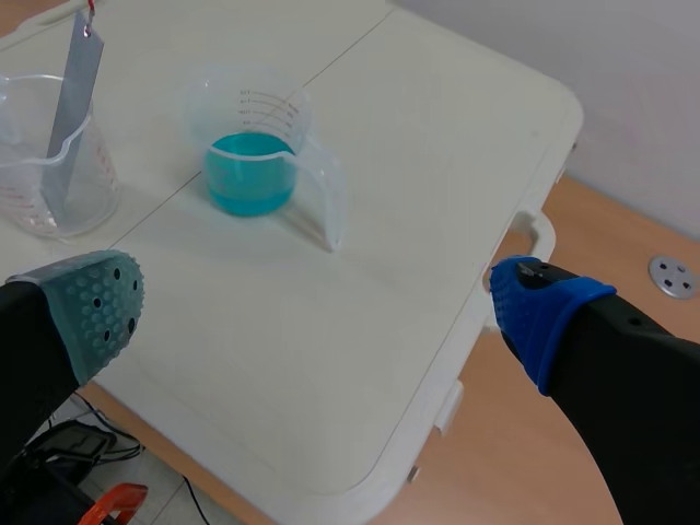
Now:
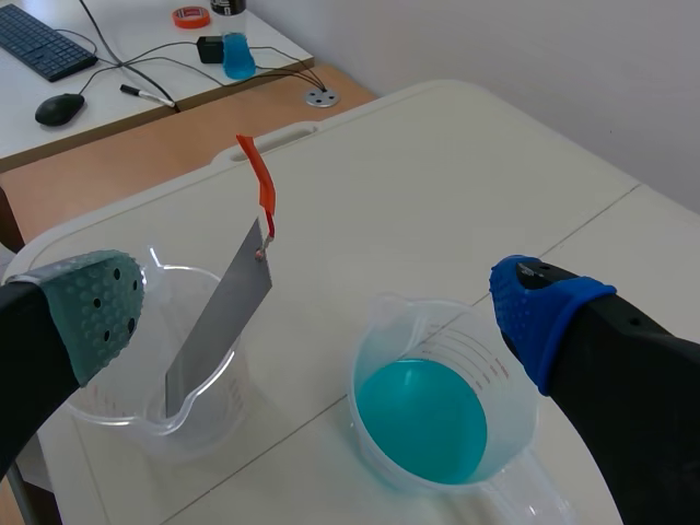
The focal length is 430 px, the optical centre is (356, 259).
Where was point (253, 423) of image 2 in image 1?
[128, 206]
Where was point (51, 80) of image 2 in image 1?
out of view
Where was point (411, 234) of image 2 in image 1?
[226, 64]
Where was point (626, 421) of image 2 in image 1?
on the gripper
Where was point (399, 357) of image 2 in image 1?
[227, 129]
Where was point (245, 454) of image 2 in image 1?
[128, 224]
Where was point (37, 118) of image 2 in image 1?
out of view
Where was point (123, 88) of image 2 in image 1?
out of view
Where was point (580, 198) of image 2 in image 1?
[355, 23]
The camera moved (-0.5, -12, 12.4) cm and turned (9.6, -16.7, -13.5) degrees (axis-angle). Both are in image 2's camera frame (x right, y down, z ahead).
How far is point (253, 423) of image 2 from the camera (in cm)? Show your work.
Same point in image 1: (128, 206)
Lens distortion: small
With the camera's turn undone = (128, 206) rotated by (-9.6, 16.7, 13.5) degrees = (280, 247)
Disparity in y = 247 - 423 = -176 px
Pixels from centre = 247 - 259 = -12 px
Depth = (focal length * move down - pixels from centre * move ahead) / disparity = (430 * (-12) - (-12) * 12.4) / (-176) = (-5160 - (-148.8)) / (-176) = -5011.2 / (-176) = 28.5 cm
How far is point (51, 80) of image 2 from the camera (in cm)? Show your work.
Same point in image 1: out of view, so can't triangulate
Estimated depth ~ 87.7 cm
